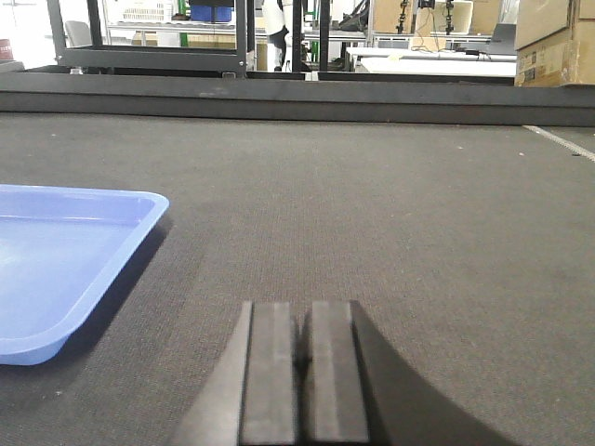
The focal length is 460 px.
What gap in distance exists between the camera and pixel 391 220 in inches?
20.19

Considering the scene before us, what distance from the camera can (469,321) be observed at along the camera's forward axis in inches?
13.60

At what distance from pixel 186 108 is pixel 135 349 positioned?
0.69 metres

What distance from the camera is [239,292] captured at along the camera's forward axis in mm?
379

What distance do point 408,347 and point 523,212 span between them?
0.970 ft

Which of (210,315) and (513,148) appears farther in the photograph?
(513,148)

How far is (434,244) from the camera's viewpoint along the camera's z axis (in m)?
0.46

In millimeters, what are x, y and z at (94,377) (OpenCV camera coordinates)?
(-126, 106, 289)

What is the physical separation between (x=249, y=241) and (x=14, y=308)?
0.20 meters

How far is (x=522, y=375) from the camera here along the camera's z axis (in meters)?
0.29

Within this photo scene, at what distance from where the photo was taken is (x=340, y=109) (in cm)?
90.5

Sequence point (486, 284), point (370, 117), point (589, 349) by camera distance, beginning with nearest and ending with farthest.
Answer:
point (589, 349), point (486, 284), point (370, 117)

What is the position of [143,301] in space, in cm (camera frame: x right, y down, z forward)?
(-12.0, 7.4, 36.2)

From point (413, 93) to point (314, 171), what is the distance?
1.099 ft

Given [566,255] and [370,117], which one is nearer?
[566,255]

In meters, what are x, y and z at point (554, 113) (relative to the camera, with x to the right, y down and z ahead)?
(0.489, -0.179, 0.883)

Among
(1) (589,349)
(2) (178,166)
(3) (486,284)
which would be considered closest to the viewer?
(1) (589,349)

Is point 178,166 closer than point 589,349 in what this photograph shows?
No

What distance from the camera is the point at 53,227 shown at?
46.8 centimetres

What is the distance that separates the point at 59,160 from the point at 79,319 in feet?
1.51

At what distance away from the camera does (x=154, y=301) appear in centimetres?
36.2

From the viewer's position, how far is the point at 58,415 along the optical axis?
0.864ft

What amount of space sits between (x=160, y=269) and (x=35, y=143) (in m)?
0.49
